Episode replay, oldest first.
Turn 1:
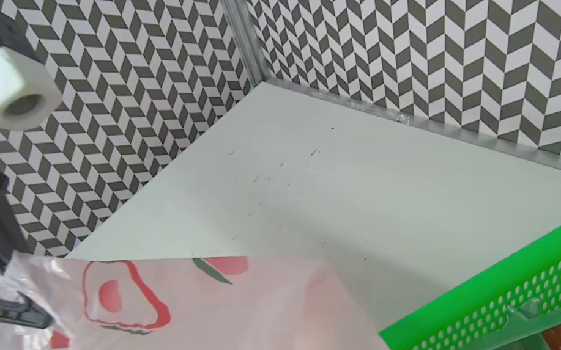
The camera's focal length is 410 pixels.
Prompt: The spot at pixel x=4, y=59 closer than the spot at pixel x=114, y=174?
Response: yes

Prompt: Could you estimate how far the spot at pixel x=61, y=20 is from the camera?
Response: Somewhere near 62.1 cm.

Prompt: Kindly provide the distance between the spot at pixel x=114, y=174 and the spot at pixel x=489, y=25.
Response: Approximately 58.9 cm.

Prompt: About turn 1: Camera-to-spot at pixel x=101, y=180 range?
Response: That's 71.8 cm.

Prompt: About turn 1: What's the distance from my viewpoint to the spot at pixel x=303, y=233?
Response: Approximately 53.0 cm.

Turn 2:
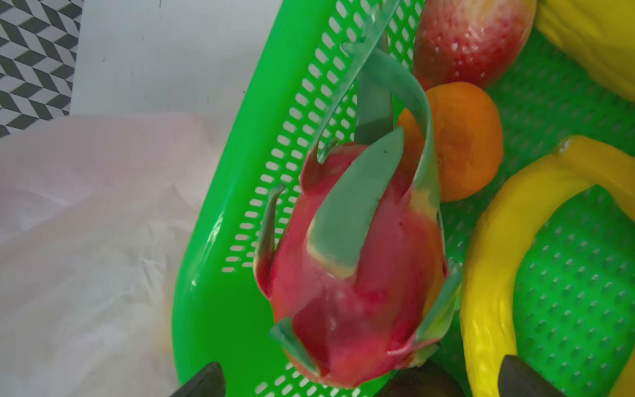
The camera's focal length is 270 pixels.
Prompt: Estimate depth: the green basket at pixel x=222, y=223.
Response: The depth is 15.4 cm.

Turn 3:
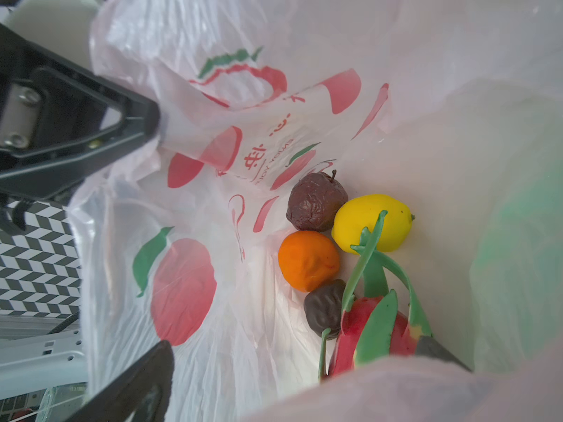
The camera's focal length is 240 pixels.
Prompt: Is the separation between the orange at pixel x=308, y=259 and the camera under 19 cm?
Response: no

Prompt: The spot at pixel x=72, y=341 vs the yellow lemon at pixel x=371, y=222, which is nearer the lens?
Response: That would be the yellow lemon at pixel x=371, y=222.

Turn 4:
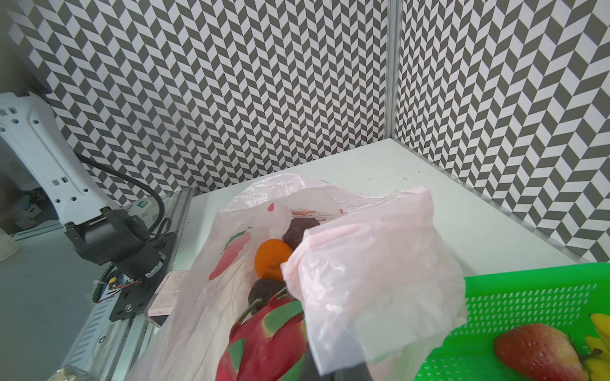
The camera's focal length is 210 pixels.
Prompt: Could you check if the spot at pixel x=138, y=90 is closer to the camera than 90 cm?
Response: yes

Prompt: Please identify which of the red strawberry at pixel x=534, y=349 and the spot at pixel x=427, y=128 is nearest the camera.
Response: The red strawberry at pixel x=534, y=349 is closer.

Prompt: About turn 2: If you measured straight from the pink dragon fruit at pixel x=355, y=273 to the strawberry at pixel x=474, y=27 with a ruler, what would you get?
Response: My estimate is 13.0 cm.

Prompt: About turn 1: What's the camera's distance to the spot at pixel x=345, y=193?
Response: Around 55.9 cm.

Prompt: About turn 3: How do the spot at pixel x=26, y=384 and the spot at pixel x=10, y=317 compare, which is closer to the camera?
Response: Closer: the spot at pixel x=26, y=384

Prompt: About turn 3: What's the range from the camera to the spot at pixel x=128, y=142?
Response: It's 9.7 cm away.

